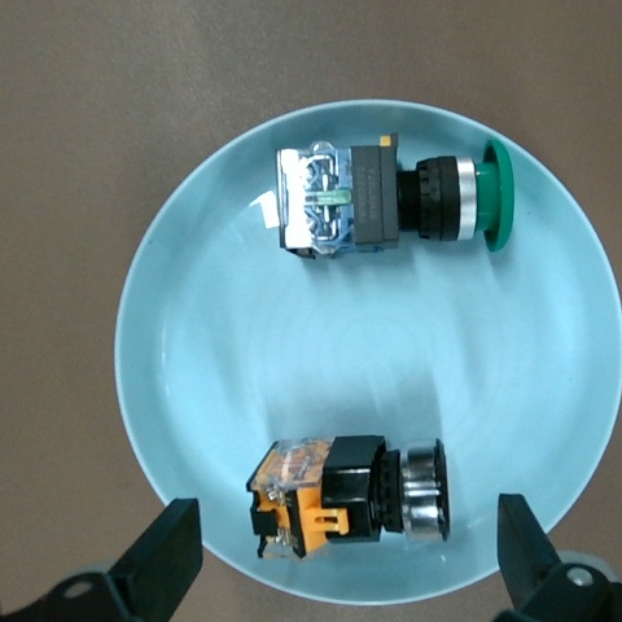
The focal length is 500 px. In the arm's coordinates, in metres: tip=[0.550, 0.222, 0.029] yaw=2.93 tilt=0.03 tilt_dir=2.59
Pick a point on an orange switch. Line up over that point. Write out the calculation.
Orange switch: pixel (347, 498)
Going straight down, the gripper lands at: (352, 504)
Offset right in the picture ≈ -0.001 m
Offset up in the picture ≈ 0.002 m
Picture right, in the arm's axes = (cos(yaw), sin(yaw)) = (cos(2.93), sin(2.93)) = (-0.978, 0.210)
Picture up, in the arm's axes = (-sin(yaw), cos(yaw)) = (-0.210, -0.978)
Move = offset right * picture right + offset up * picture up = -0.001 * (-0.978, 0.210) + 0.002 * (-0.210, -0.978) = (0.001, -0.002) m
New position = tip + move = (0.550, 0.222) + (0.001, -0.002) = (0.551, 0.220) m
Distance to move = sqrt(0.001^2 + (-0.002)^2) = 0.002 m
Lined up before the move (within 0.02 m)? 0.002 < 0.02, so yes
